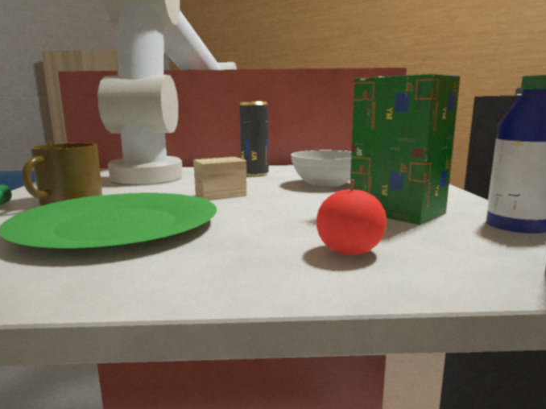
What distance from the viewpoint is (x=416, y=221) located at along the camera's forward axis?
1.531ft

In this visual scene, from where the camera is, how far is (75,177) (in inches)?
22.09

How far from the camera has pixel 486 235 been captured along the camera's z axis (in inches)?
16.86

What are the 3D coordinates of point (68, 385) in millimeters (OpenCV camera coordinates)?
(-603, 533, 1208)

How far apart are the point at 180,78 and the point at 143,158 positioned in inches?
9.97

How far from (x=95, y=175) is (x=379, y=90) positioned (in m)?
0.399

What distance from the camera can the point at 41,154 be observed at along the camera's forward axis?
547 millimetres

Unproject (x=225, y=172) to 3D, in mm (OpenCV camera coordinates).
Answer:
(-67, -45, 592)

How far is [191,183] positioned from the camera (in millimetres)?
712

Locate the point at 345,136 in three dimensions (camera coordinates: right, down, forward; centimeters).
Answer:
(16.1, -15.1, 93.0)

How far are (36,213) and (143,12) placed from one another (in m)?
0.406

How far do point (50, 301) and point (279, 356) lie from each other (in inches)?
6.51

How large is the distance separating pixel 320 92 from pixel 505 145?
52.3 cm

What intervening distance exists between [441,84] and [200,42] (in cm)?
58.4

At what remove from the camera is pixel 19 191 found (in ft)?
2.183

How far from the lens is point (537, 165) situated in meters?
0.417

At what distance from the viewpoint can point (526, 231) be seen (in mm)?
433

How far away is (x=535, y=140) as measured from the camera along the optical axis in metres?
0.413
